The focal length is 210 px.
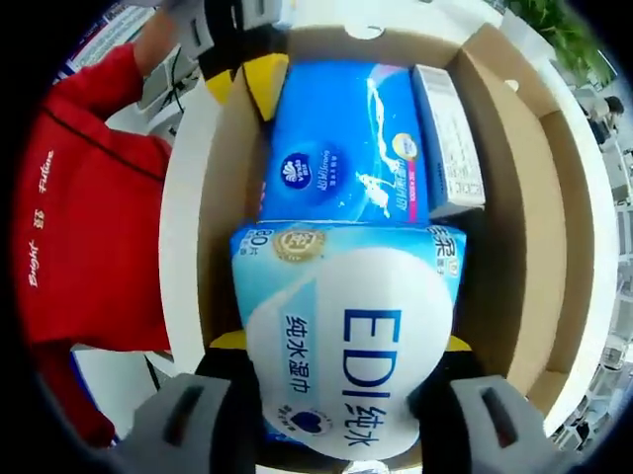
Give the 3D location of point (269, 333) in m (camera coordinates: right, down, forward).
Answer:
(-0.023, 0.034, 0.068)

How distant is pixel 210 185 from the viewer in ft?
0.269

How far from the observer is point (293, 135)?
0.363 ft

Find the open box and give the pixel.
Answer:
(514, 197)

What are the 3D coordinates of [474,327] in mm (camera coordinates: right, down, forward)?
(93, 58, 106)

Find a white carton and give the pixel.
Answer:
(447, 138)

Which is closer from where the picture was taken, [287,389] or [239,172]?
[287,389]

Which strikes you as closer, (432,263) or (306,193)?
(432,263)

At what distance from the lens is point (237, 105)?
0.092 meters

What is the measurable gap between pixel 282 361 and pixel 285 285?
3.0 centimetres

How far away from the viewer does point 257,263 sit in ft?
0.244

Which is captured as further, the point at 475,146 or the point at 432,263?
the point at 475,146

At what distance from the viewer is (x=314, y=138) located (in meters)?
0.109

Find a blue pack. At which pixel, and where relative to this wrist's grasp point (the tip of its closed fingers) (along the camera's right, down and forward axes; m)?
(341, 143), offset (-0.006, -0.110, -0.019)

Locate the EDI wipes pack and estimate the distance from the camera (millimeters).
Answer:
(346,336), 62 millimeters

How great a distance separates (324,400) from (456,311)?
117mm

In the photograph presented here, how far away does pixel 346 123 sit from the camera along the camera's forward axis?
0.110m

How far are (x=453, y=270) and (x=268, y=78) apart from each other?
0.460 ft

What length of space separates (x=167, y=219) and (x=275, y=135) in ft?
0.522

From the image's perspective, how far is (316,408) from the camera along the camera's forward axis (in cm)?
6.3

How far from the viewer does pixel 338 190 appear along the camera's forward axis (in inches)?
4.18
